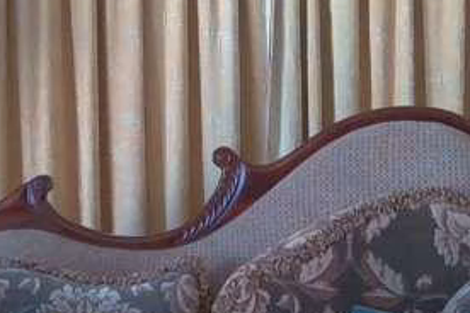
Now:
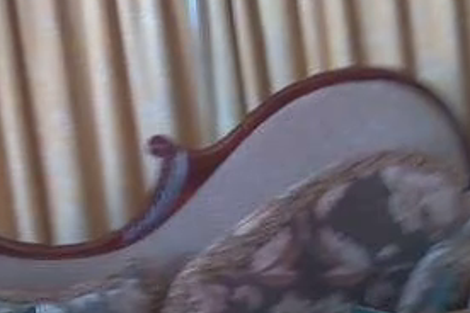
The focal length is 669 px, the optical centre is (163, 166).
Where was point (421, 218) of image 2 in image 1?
[460, 255]
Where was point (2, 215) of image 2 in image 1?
[68, 201]
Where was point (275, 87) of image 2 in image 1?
[336, 116]
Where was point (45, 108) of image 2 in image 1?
[119, 108]
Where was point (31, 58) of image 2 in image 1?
[112, 61]
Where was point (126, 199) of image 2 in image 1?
[183, 202]
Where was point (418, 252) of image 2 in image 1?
[454, 285]
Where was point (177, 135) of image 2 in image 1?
[240, 149]
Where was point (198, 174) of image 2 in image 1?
[255, 188]
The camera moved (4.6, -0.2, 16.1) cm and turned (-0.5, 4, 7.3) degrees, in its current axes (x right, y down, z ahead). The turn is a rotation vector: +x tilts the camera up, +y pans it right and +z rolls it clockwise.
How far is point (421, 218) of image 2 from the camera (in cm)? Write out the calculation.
In image 1: (460, 255)
Lens distortion: small
Without the rotation = (460, 255) rotated by (0.5, -4, -7.3) degrees = (414, 212)
Disparity in x = 414 - 421 = -7 px, too small to triangulate
Depth ~ 146.6 cm
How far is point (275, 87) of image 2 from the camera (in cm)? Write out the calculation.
In image 1: (336, 116)
Lens distortion: small
Without the rotation = (336, 116) rotated by (0.5, -4, -7.3) degrees = (279, 93)
Disparity in y = 93 - 87 = 6 px, too small to triangulate
Depth ~ 232.5 cm
